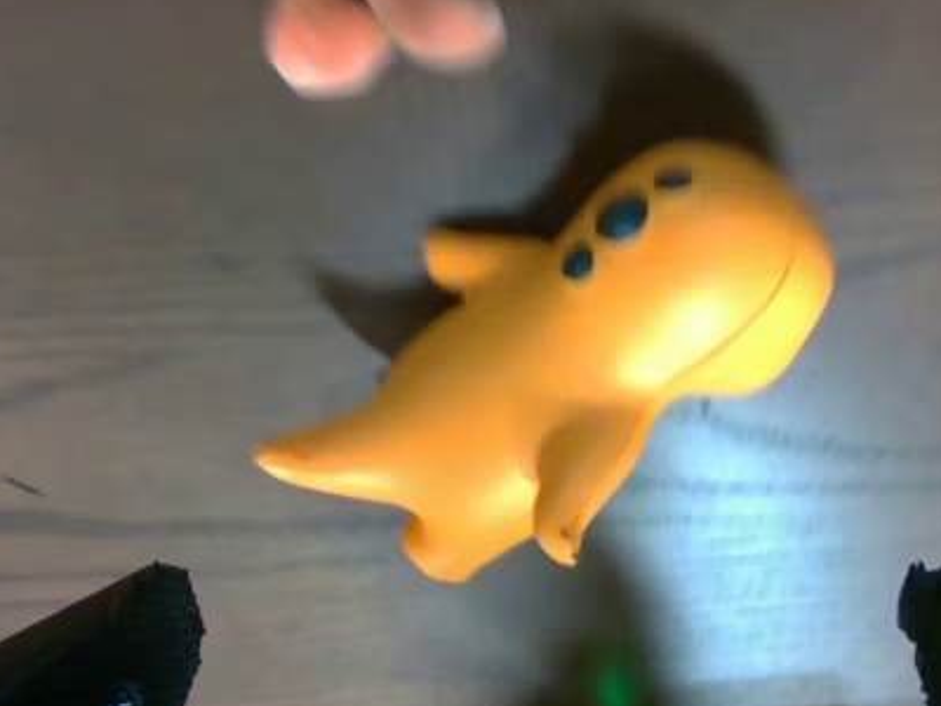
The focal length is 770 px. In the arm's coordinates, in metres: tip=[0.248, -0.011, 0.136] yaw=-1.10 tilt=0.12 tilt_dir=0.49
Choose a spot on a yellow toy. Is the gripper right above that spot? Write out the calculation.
Yellow toy: at (638, 314)
Where the gripper would land: (544, 349)
Gap right in the picture ≈ 0.022 m
Gap up in the picture ≈ 0.011 m
Picture right, in the arm's axes = (cos(yaw), sin(yaw)) = (cos(-1.10), sin(-1.10)) = (0.454, -0.891)
Picture up, in the arm's axes = (-sin(yaw), cos(yaw)) = (0.891, 0.454)
Move = gap right × picture right + gap up × picture up = 0.022 × (0.454, -0.891) + 0.011 × (0.891, 0.454) = (0.020, -0.015) m
Target = tip + move = (0.248, -0.011) + (0.020, -0.015) = (0.268, -0.026) m
Length of the move = √(0.020² + (-0.015)²) = 0.025 m
Lined up (within 0.02 m)? 0.025 ≥ 0.02, so no
